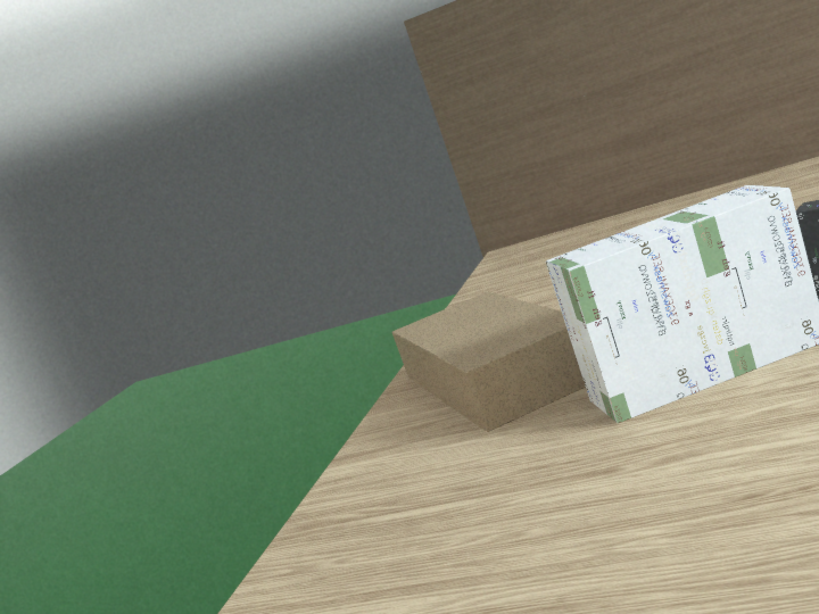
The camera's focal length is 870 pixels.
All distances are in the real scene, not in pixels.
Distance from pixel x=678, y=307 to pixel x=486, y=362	17 cm
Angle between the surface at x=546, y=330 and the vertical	89°
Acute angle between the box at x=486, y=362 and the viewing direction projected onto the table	13°
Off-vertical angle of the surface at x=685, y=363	0°
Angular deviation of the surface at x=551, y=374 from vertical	0°
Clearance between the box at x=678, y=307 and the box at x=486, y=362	3 cm
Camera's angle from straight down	78°
